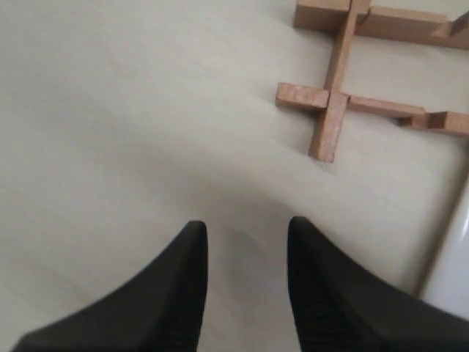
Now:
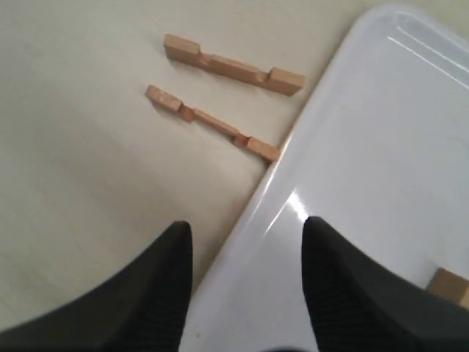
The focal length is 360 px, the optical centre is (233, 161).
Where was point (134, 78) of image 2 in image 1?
[254, 74]
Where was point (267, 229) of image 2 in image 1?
out of view
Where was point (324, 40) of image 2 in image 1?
out of view
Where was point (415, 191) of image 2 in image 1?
out of view
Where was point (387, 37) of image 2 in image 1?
out of view
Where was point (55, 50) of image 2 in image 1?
[152, 64]
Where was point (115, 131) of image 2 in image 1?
[245, 149]
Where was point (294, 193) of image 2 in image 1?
out of view
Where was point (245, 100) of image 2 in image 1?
[414, 66]
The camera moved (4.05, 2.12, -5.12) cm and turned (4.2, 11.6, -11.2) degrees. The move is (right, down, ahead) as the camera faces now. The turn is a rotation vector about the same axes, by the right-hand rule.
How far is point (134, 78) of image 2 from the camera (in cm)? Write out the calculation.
In image 1: (254, 74)
Lens distortion: small
With the camera's turn undone = (254, 74) rotated by (-4.2, -11.6, 11.2) degrees = (195, 100)
Parallax in x = 195 - 134 = 61 px
Pixels from centre = 195 - 233 = -38 px
Depth = (focal length * move right - pixels from centre * move ahead) / parallax = (360 * 4.05 - (-38) * (-5.12)) / 61 = (1458 - 194.56) / 61 = 1263.44 / 61 = 20.7 cm
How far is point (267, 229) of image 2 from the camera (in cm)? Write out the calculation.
In image 1: out of view, so can't triangulate
Depth ~ 21.0 cm
